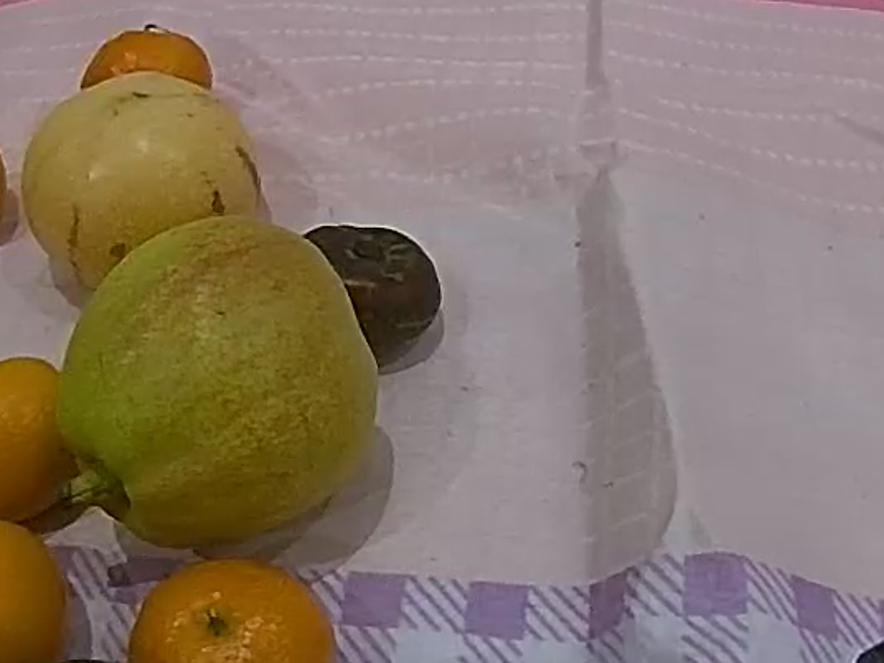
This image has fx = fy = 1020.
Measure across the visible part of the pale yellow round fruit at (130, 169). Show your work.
Real span: about 6.1 cm
Edge pixels: (24, 217), (238, 122)
Span in pixels = sqrt((238 - 24)^2 + (217 - 122)^2) = 234 px
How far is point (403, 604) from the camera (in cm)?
20.4
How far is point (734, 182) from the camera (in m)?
0.273
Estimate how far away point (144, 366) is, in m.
0.176
